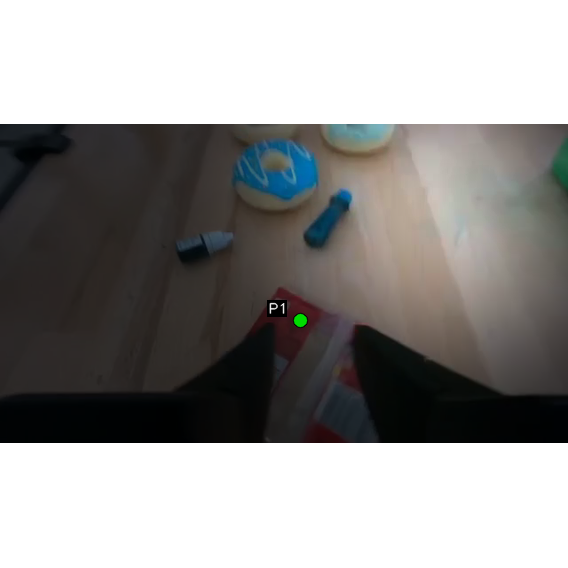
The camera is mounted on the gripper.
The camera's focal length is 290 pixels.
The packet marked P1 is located 107 mm from the end effector's fingertips.
